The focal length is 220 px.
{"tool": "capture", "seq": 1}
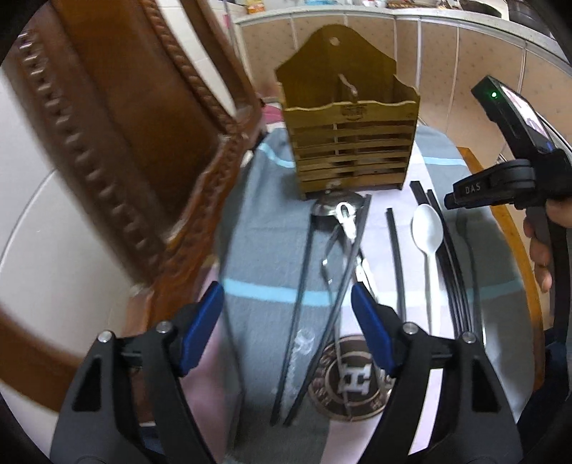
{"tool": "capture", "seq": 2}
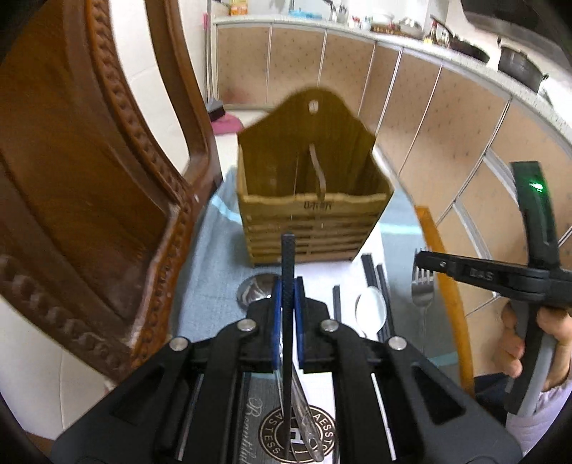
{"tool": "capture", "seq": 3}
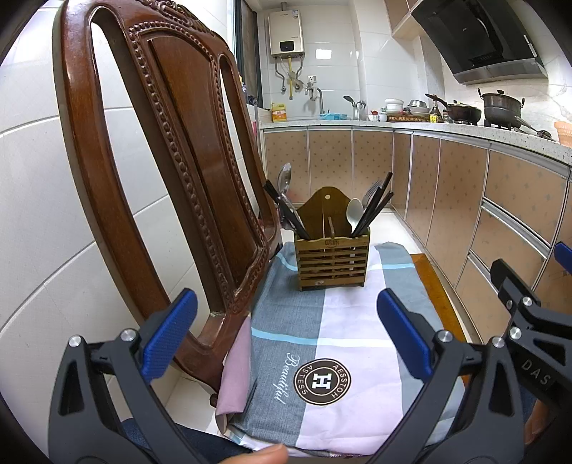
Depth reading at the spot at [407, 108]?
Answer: 148.5 cm
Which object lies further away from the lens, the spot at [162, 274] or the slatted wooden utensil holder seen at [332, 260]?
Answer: The spot at [162, 274]
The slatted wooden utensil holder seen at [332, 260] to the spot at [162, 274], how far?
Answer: 54.3 cm
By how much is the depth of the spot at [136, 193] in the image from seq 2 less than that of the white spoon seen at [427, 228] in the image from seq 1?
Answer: 7.6 cm
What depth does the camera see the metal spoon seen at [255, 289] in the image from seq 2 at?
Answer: 26.0 cm
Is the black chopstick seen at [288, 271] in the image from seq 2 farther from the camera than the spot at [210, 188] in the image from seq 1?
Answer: No
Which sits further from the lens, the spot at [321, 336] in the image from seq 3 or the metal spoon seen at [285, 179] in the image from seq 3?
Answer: The metal spoon seen at [285, 179] in the image from seq 3
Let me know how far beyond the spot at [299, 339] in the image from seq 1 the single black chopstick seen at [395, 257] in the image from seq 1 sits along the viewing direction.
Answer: 3.1 cm
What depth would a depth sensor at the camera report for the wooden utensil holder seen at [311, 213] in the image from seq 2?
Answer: 20.7 cm
